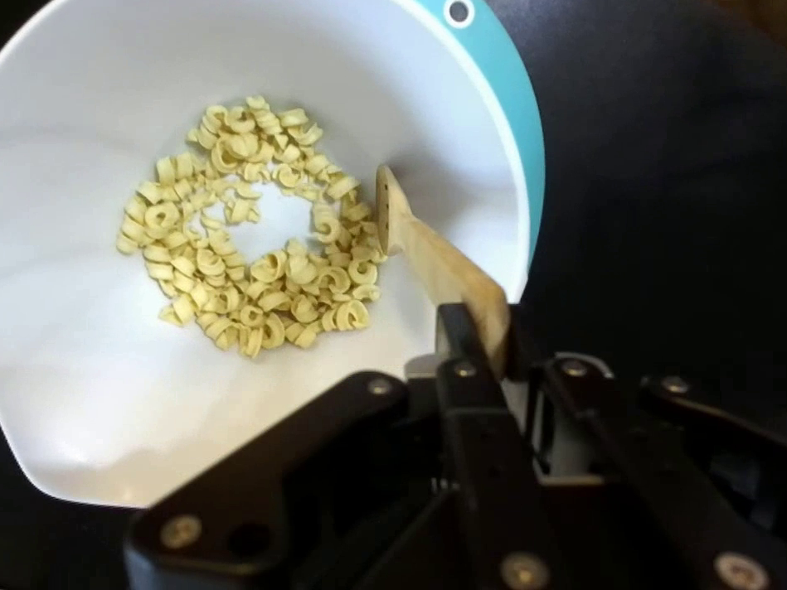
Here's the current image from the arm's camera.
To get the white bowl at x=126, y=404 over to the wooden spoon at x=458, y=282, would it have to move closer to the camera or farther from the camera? closer
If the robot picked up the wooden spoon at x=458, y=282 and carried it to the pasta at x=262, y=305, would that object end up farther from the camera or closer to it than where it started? farther
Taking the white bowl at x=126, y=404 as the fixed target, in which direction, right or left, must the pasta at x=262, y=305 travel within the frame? left
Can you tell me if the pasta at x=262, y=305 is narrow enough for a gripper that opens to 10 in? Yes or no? yes
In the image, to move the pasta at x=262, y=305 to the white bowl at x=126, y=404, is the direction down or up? down
